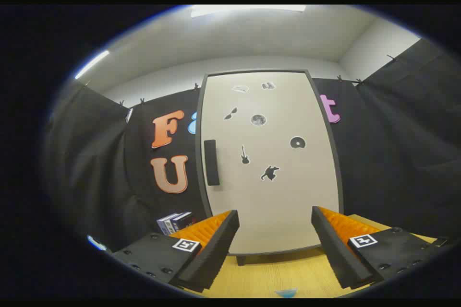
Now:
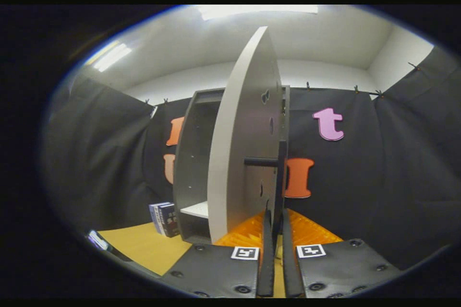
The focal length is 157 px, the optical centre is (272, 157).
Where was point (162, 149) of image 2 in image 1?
[146, 154]
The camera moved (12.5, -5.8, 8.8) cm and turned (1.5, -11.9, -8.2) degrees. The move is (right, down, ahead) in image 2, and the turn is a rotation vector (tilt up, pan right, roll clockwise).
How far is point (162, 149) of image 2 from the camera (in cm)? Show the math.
In image 1: (146, 154)
Lens distortion: too large to triangulate
Estimated depth ~ 103.9 cm
